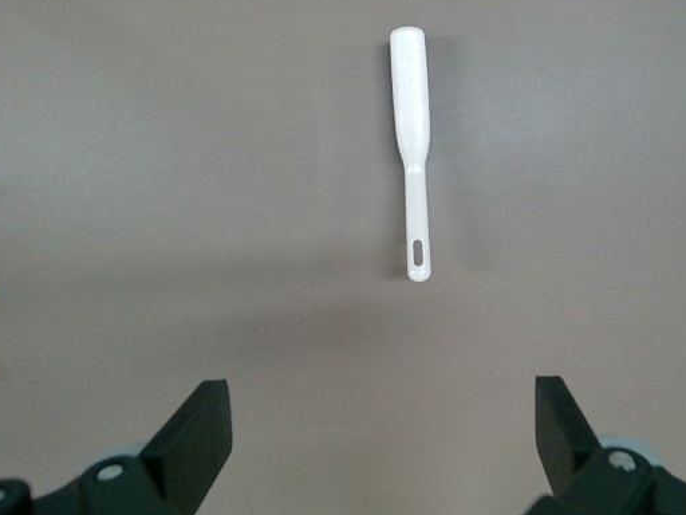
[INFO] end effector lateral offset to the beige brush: right 0.009m
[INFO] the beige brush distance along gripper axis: 0.415m
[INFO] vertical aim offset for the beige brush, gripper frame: up 0.072m
